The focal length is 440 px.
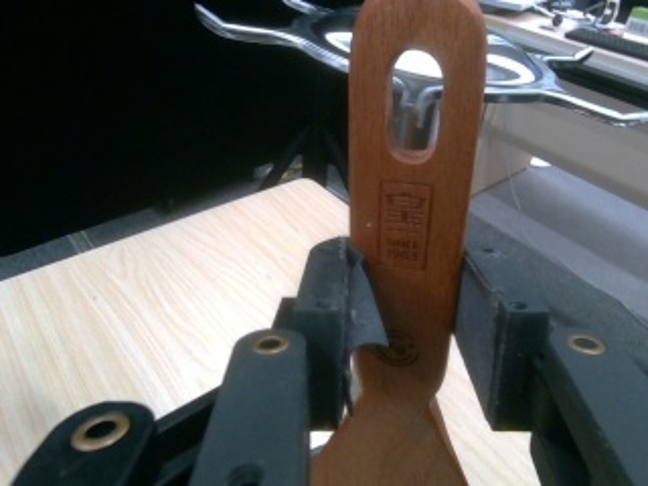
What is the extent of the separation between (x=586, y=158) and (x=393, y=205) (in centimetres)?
177.5

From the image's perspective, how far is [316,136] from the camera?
5.631ft

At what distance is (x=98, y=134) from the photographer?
3.703 ft

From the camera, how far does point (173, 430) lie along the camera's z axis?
0.208ft

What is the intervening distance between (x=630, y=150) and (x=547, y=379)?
172.4 cm

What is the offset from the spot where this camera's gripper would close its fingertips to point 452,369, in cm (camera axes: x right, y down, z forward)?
(13.4, 14.3, 39.6)

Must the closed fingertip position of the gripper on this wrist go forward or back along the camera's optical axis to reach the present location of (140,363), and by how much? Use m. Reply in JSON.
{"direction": "forward", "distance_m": 0.386}

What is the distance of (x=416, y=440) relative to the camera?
0.091m

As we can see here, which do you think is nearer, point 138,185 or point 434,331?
point 434,331

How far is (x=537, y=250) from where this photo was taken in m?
1.805

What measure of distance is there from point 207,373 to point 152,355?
68 mm

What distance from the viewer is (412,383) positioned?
0.301 ft

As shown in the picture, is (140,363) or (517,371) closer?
(517,371)

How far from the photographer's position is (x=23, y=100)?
985 mm

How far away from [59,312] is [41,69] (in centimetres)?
68.6

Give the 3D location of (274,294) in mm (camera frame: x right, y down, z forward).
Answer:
(-64, 68, 586)

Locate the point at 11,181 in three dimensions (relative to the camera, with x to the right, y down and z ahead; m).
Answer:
(-0.707, -0.141, 1.054)

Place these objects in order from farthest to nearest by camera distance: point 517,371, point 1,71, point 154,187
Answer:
point 154,187 > point 1,71 > point 517,371

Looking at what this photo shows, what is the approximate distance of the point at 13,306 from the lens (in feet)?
1.803

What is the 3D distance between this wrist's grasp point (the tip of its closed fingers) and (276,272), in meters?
0.514

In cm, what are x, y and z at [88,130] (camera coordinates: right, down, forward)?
(-56.6, -27.2, 110.6)

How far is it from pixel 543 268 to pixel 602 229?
495 millimetres

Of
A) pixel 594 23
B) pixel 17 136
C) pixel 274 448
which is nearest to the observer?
pixel 274 448

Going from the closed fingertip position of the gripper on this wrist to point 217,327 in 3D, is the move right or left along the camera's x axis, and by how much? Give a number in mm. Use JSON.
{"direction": "left", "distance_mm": 144}

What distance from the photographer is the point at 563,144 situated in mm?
1591

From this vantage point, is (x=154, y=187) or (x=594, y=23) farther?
(x=594, y=23)

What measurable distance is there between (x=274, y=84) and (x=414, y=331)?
4.782 feet
